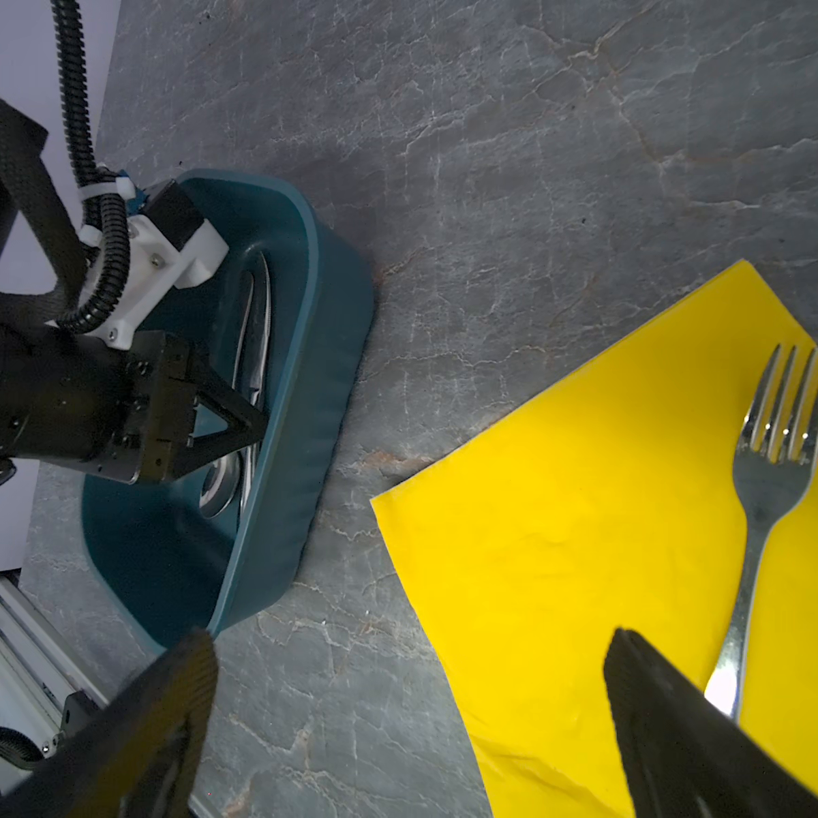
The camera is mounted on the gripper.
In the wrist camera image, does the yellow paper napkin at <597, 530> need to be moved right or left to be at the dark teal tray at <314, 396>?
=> left
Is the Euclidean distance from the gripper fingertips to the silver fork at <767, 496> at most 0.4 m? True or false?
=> true
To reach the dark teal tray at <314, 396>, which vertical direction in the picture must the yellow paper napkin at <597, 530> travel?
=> up
